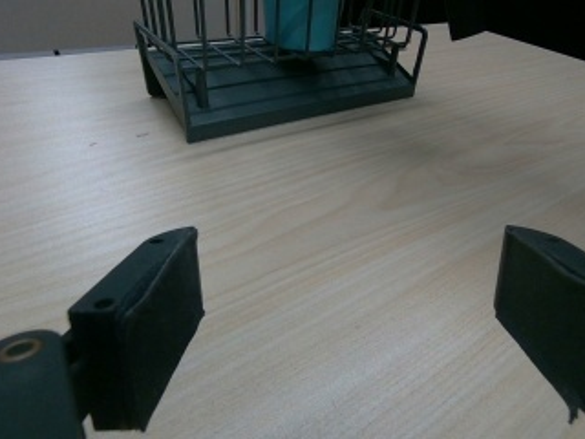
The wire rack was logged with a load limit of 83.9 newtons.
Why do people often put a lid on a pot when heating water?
A lid traps heat and steam, so the water boils sooner.
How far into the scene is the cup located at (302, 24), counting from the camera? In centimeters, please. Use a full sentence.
The cup located at (302, 24) has a depth from the camera of 32.8 cm.
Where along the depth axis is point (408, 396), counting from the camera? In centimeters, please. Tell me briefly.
In camera coordinates, point (408, 396) has a depth of 15.0 cm.
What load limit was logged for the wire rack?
83.9 newtons
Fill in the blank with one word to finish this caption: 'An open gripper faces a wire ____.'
Rack
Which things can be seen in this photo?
A dark wire rack on a tray, a teal cup-like object, a pale tabletop and two black gripper fingers are in view.
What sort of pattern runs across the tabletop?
It has a pale, streaky wood-grain pattern.
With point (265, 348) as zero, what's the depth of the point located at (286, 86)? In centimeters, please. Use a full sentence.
The depth of the point located at (286, 86) minus the depth of point (265, 348) comes out to 17.0 cm.
